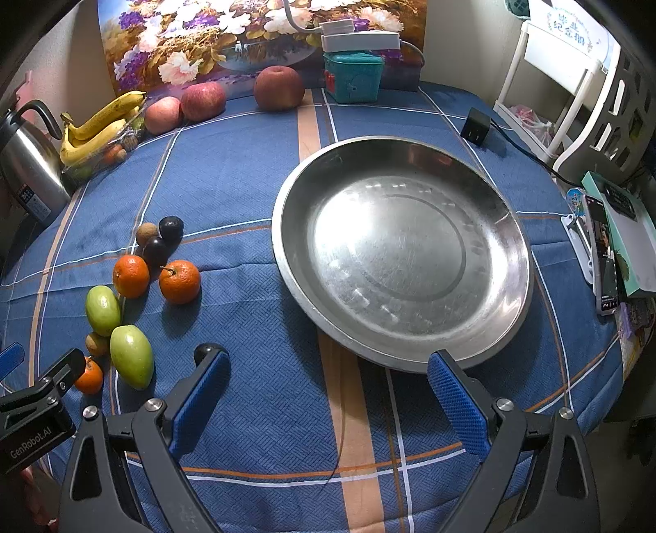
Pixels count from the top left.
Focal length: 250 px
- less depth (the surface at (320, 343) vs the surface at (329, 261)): the surface at (320, 343)
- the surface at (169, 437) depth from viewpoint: 54 mm
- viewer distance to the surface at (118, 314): 167 mm
